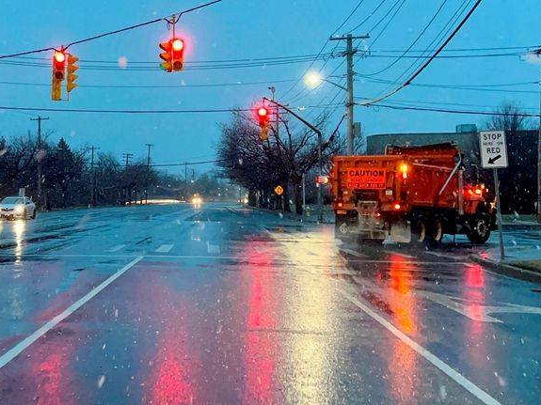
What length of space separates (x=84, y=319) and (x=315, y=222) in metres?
32.3

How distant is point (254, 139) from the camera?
54.7 meters

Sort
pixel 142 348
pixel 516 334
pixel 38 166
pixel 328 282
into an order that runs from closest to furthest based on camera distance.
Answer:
1. pixel 142 348
2. pixel 516 334
3. pixel 328 282
4. pixel 38 166

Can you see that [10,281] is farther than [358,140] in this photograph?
No

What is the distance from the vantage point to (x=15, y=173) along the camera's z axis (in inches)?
2550

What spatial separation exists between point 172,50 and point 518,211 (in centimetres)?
4196

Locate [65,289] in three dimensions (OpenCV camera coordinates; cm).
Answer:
(-354, 151, 1023)

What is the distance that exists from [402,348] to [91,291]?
5536mm

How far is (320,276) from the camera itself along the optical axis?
12550 mm

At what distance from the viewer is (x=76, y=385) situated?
5.23m

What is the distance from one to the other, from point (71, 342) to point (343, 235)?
1675 centimetres

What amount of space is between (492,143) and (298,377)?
11.7 meters

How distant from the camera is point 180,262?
1448 cm

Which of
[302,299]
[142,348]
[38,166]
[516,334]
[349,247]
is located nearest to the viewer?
[142,348]

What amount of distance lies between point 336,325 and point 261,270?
222 inches

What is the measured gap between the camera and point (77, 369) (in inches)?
224

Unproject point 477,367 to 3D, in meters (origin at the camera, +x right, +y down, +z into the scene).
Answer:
(2.06, 1.65, 6.14)

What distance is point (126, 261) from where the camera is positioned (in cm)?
1460

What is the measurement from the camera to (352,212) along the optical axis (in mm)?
21815

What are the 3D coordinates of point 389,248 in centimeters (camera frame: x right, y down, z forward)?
(393, 152, 2013)

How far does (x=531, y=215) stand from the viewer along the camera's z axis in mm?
49221

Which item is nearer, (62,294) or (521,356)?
(521,356)

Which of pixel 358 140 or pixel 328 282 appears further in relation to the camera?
pixel 358 140
